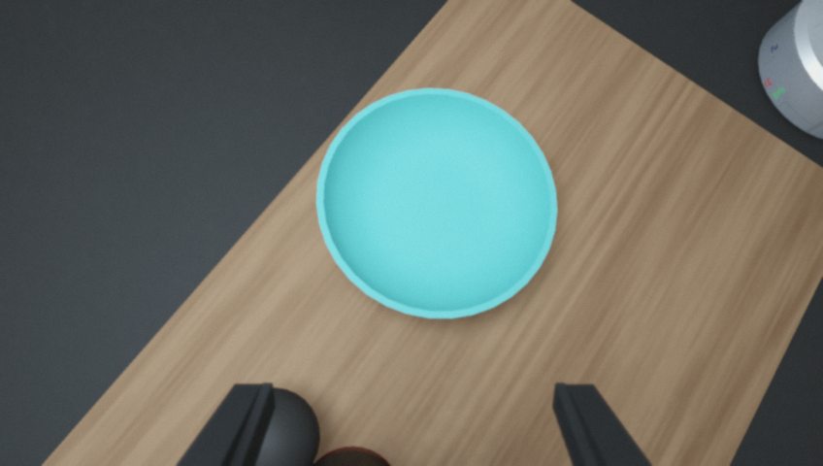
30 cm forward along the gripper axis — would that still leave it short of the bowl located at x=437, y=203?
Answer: nope
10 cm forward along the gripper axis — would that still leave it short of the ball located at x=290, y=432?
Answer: nope
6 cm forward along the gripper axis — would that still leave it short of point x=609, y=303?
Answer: yep
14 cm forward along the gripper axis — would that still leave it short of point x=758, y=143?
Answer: yep
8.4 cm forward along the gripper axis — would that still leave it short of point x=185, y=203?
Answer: yep
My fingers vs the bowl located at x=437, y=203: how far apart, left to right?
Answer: right: 1.2 cm
